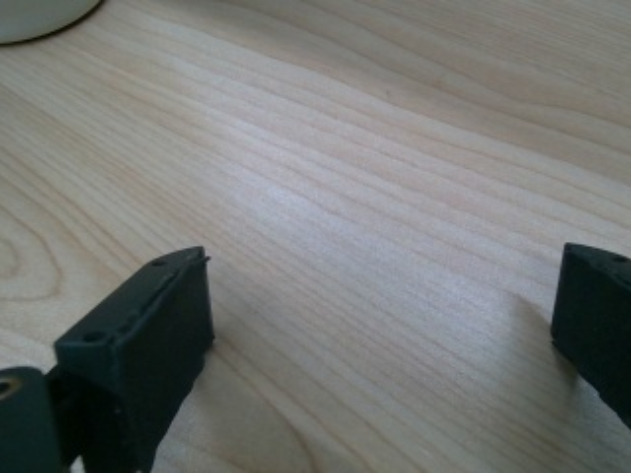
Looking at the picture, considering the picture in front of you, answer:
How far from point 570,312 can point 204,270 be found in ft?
0.235

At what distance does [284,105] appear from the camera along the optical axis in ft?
0.458

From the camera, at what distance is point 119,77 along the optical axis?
0.150 meters

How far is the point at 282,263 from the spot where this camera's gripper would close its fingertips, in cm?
2.5

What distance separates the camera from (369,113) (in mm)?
136

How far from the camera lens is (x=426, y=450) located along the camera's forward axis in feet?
0.293

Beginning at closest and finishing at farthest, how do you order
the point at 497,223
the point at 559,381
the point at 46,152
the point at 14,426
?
1. the point at 14,426
2. the point at 559,381
3. the point at 497,223
4. the point at 46,152

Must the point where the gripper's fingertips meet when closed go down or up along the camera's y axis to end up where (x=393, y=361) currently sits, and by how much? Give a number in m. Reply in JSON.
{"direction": "down", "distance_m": 0.023}

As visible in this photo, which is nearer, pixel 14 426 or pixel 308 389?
pixel 14 426

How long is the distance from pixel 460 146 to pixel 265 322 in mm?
77

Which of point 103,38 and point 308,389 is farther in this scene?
point 103,38

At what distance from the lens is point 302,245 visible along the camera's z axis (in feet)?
0.377

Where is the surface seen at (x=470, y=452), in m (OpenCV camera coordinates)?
(0.033, 0.046, 0.088)

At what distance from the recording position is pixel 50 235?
0.121m

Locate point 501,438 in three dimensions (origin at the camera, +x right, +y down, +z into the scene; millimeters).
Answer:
(40, 44, 89)

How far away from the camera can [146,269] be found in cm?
7.9

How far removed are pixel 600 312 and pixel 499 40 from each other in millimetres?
117

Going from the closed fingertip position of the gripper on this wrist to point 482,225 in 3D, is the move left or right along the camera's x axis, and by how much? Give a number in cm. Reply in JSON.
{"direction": "right", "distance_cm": 2.9}

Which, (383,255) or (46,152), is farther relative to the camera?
(46,152)

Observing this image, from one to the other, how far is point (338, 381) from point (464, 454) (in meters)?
0.031

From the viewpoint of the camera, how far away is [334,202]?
121mm

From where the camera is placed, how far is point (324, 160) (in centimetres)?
12.8

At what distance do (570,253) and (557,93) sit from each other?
84 mm

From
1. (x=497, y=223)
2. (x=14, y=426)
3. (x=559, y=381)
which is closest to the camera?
(x=14, y=426)

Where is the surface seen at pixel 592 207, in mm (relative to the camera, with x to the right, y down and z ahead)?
(78, -8, 115)

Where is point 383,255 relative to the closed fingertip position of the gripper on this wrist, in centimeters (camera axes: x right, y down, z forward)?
(0.1, -0.2, 0.1)

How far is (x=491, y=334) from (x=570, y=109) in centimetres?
8.3
